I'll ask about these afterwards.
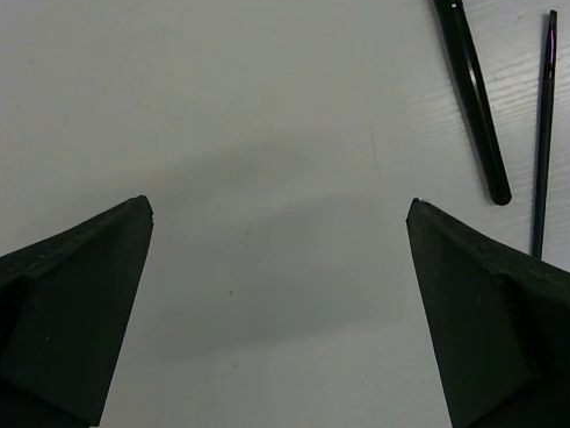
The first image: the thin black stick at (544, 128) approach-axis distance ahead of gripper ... 0.087 m
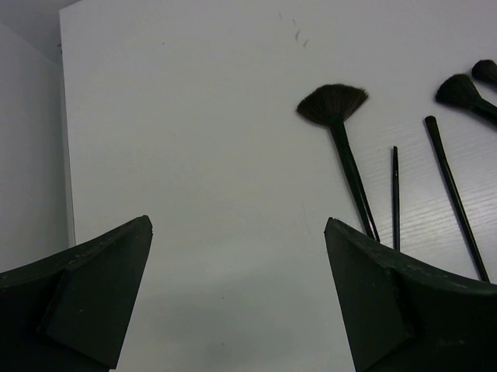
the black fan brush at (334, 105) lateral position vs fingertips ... Right 0.104 m
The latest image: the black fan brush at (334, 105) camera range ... 0.349 m
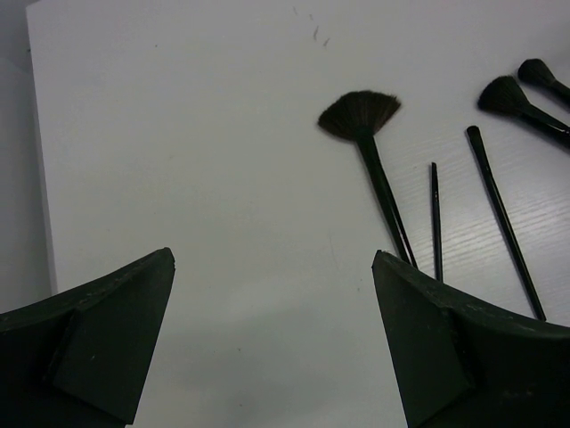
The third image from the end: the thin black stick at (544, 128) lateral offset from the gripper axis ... Right 0.143 m
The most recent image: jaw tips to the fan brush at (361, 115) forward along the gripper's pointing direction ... 0.210 m
